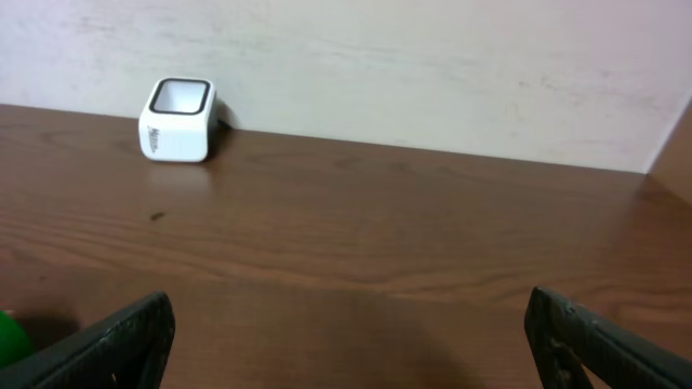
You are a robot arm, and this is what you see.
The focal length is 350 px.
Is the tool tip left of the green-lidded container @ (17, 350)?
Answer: No
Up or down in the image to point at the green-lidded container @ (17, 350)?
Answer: Down
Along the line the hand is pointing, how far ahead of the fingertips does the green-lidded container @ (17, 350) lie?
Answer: Roughly 79 millimeters
